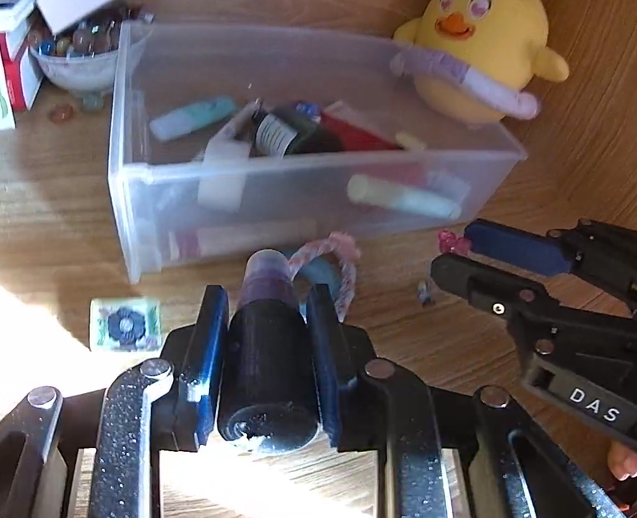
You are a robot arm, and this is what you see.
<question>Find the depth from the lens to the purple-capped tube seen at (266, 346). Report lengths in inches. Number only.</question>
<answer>3.9</answer>
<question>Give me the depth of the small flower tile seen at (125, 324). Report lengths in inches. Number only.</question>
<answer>6.2</answer>
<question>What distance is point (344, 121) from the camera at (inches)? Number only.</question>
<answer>12.0</answer>
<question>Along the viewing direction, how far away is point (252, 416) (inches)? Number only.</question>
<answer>3.3</answer>
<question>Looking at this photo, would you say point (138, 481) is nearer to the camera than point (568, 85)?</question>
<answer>yep</answer>
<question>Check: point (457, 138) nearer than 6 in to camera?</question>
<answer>nope</answer>
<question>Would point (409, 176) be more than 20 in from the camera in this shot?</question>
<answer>nope</answer>
